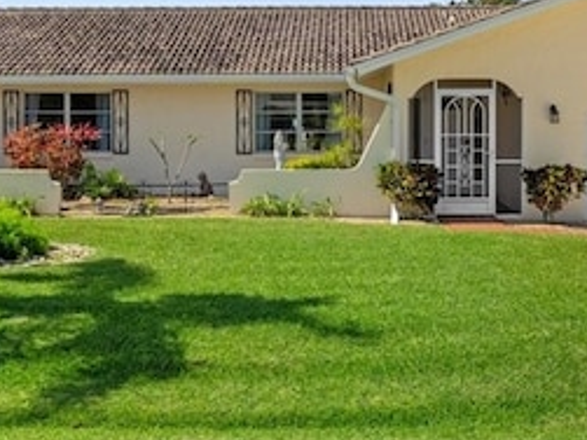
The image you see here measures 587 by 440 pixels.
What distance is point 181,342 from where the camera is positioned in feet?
27.7

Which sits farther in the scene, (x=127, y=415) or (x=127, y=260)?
(x=127, y=260)

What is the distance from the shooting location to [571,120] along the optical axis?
1761 cm

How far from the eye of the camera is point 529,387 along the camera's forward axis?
7.09m

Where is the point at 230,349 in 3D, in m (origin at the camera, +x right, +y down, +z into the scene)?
(-0.54, 1.11, 8.19)

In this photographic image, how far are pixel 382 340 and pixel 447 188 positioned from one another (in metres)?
10.5

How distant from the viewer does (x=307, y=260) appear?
41.0ft

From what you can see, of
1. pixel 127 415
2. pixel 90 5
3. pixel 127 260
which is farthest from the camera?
pixel 90 5

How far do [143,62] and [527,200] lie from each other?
35.6 ft

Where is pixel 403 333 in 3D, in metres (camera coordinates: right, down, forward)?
(1.02, 1.03, 8.65)

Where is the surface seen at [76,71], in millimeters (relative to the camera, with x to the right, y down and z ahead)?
(-5451, -3751, 23025)

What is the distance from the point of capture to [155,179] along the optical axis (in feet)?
77.1

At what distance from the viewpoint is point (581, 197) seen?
1766cm

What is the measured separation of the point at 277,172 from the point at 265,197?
0.58 m

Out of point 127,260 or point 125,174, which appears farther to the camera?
point 125,174

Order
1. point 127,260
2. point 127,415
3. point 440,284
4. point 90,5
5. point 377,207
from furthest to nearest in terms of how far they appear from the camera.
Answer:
point 90,5 > point 377,207 > point 127,260 > point 440,284 > point 127,415

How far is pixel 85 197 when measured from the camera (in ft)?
70.8

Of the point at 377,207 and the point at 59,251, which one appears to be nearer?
the point at 59,251

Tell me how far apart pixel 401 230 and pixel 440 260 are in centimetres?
335

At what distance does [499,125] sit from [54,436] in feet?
51.1

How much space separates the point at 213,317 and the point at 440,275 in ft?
11.0

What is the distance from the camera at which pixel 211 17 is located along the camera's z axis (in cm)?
2712

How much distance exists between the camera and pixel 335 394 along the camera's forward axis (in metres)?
7.09
